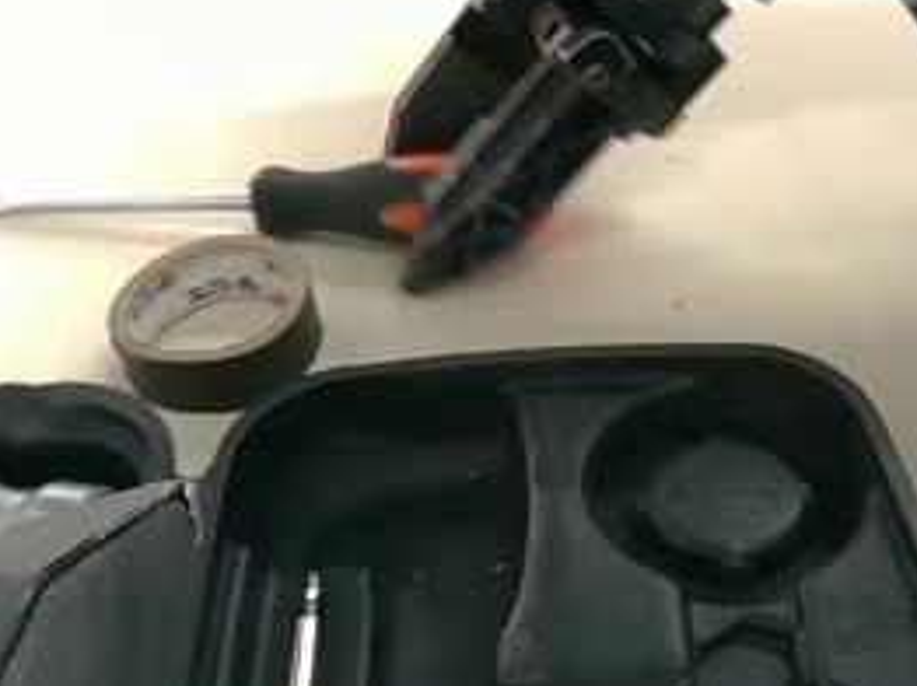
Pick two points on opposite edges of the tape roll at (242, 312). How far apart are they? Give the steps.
True size ≈ 5.2 cm
Edge pixels: (123, 372), (308, 279)
Size in the image = √((308 − 123)² + (372 − 279)²) = 207 px
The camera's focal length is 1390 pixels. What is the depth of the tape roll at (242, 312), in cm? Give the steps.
Depth = focal length × true size ÷ size in the image = 1390 × 5.2 ÷ 207 = 34.9 cm
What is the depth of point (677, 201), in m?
0.387
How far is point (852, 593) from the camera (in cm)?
25.5
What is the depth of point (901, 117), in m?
0.408
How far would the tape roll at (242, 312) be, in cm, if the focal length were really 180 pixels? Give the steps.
Depth = focal length × true size ÷ size in the image = 180 × 5.2 ÷ 207 = 4.5 cm
